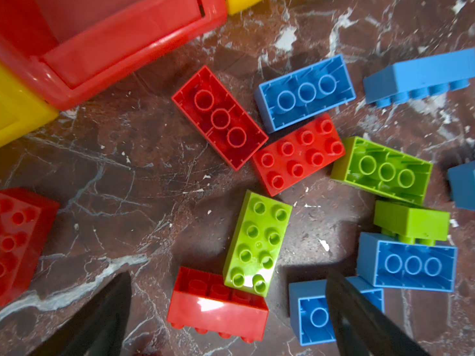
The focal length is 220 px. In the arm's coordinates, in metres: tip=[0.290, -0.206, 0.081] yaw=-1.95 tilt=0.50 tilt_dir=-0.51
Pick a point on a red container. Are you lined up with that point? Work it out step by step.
Red container: pixel (159, 7)
Where the gripper would land: (218, 233)
Error right in the picture ≈ -0.036 m
Error up in the picture ≈ 0.134 m
Picture right, in the arm's axes = (cos(yaw), sin(yaw)) = (cos(-1.95), sin(-1.95)) = (-0.370, -0.929)
Picture up, in the arm's axes = (-sin(yaw), cos(yaw)) = (0.929, -0.370)
Move = error right × picture right + error up × picture up = -0.036 × (-0.370, -0.929) + 0.134 × (0.929, -0.370) = (0.138, -0.016) m
Target = tip + move = (0.290, -0.206) + (0.138, -0.016) = (0.428, -0.222) m
Length of the move = √(0.138² + (-0.016)²) = 0.139 m
Lined up (within 0.02 m)? 0.139 ≥ 0.02, so no
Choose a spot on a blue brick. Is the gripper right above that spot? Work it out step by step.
Blue brick: pixel (305, 92)
Where the gripper would land: (218, 233)
Error right in the picture ≈ 0.064 m
Error up in the picture ≈ 0.100 m
Picture right, in the arm's axes = (cos(yaw), sin(yaw)) = (cos(-1.95), sin(-1.95)) = (-0.370, -0.929)
Picture up, in the arm's axes = (-sin(yaw), cos(yaw)) = (0.929, -0.370)
Move = error right × picture right + error up × picture up = 0.064 × (-0.370, -0.929) + 0.100 × (0.929, -0.370) = (0.069, -0.096) m
Target = tip + move = (0.290, -0.206) + (0.069, -0.096) = (0.359, -0.302) m
Length of the move = √(0.069² + (-0.096)²) = 0.118 m
Lined up (within 0.02 m)? 0.118 ≥ 0.02, so no
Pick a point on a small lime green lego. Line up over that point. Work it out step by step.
Small lime green lego: pixel (407, 221)
Where the gripper would land: (218, 233)
Error right in the picture ≈ 0.131 m
Error up in the picture ≈ 0.014 m
Picture right, in the arm's axes = (cos(yaw), sin(yaw)) = (cos(-1.95), sin(-1.95)) = (-0.370, -0.929)
Picture up, in the arm's axes = (-sin(yaw), cos(yaw)) = (0.929, -0.370)
Move = error right × picture right + error up × picture up = 0.131 × (-0.370, -0.929) + 0.014 × (0.929, -0.370) = (-0.035, -0.127) m
Target = tip + move = (0.290, -0.206) + (-0.035, -0.127) = (0.255, -0.333) m
Length of the move = √((-0.035)² + (-0.127)²) = 0.132 m
Lined up before moving (within 0.02 m)? 0.132 ≥ 0.02, so no
